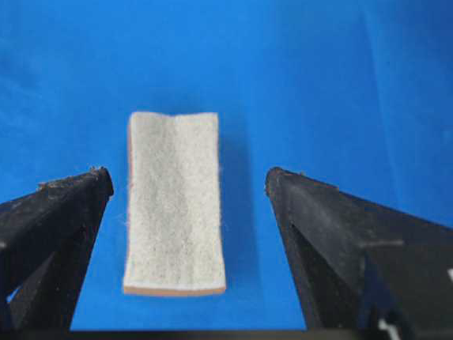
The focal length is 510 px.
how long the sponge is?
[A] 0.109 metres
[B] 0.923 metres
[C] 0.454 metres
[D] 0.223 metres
A
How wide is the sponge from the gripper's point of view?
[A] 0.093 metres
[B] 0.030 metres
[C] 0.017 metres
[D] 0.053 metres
D
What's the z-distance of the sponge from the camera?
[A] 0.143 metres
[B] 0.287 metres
B
